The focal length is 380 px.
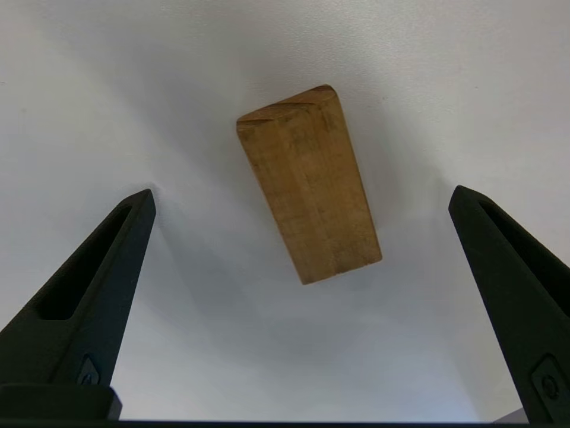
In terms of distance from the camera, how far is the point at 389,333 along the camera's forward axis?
0.18 m

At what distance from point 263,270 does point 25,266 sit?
94 mm

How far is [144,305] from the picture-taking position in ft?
0.52

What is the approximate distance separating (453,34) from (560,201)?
0.08 meters

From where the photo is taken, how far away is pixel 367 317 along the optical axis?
0.568 ft

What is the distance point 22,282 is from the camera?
148 mm

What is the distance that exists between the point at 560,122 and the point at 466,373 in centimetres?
12.4

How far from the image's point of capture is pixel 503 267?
0.10m

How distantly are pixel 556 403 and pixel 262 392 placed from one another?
0.14 m

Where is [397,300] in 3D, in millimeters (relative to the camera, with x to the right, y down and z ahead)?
(49, 38, 170)

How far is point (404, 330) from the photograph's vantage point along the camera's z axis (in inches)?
7.01

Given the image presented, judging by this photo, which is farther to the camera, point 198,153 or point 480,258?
point 198,153

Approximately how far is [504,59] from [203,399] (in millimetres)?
190

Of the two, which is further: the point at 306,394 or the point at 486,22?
the point at 306,394

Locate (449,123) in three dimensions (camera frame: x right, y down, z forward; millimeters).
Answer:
(57, -31, 136)

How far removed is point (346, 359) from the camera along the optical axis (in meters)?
0.18

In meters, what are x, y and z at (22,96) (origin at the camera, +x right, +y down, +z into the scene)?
(-0.084, -0.038, 0.118)

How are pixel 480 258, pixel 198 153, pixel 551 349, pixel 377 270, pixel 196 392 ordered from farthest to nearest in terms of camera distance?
pixel 196 392 > pixel 377 270 > pixel 198 153 > pixel 480 258 > pixel 551 349

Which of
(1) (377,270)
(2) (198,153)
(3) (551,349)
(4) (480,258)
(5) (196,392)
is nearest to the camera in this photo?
(3) (551,349)

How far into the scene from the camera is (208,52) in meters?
0.12

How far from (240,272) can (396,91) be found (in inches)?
3.51

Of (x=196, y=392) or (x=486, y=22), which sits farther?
(x=196, y=392)

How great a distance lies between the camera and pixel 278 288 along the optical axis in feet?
0.53
